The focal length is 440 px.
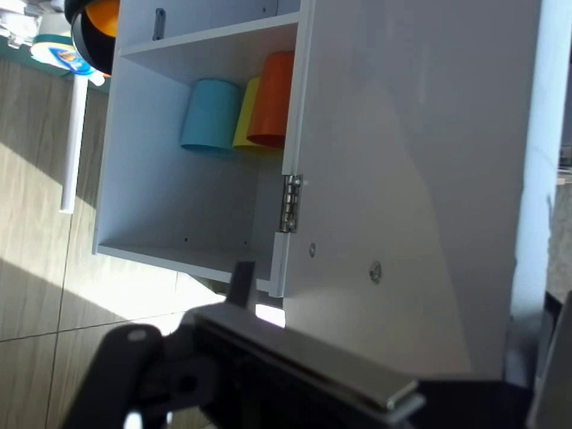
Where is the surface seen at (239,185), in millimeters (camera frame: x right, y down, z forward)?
(-70, -44, 659)

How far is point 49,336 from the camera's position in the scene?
2666 millimetres

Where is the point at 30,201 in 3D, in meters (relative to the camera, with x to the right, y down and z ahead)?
(-1.422, -0.075, 2.449)

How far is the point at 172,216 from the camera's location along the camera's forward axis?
56.1 centimetres

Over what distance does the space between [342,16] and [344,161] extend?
0.106 metres

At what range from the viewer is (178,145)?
55.7 centimetres

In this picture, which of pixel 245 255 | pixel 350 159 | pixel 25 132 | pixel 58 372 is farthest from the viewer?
pixel 58 372

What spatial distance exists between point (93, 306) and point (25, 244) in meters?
0.606

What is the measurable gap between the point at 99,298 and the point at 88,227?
47.2 centimetres

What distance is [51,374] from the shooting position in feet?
8.881

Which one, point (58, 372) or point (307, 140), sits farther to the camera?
point (58, 372)

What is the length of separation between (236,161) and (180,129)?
4.49 inches

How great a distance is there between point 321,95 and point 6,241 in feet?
8.436

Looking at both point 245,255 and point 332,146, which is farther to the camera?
point 245,255

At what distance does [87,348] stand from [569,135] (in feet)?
9.467

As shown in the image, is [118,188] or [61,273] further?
[61,273]

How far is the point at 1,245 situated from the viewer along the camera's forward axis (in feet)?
7.737

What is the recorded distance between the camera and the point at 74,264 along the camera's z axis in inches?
105.96

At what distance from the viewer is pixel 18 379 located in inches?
99.77

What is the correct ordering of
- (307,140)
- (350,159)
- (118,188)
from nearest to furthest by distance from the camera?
(350,159)
(307,140)
(118,188)

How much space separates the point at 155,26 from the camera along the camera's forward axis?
0.520 m

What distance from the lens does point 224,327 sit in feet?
0.339

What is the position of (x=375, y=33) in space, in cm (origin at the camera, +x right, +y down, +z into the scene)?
(5.3, -10.8, 26.0)
